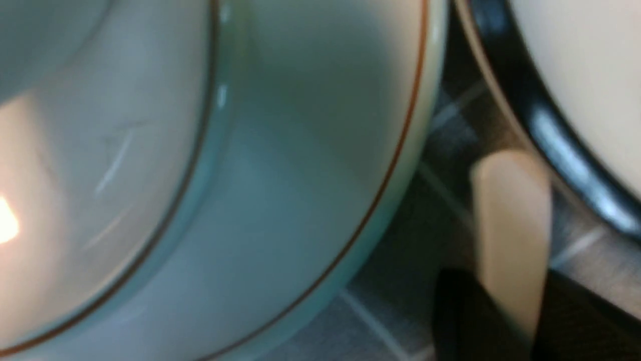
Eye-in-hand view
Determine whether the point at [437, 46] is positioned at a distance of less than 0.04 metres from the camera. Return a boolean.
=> false
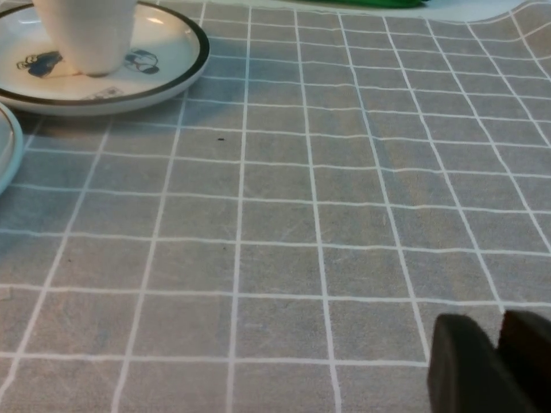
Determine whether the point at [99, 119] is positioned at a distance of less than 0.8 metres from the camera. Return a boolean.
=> true
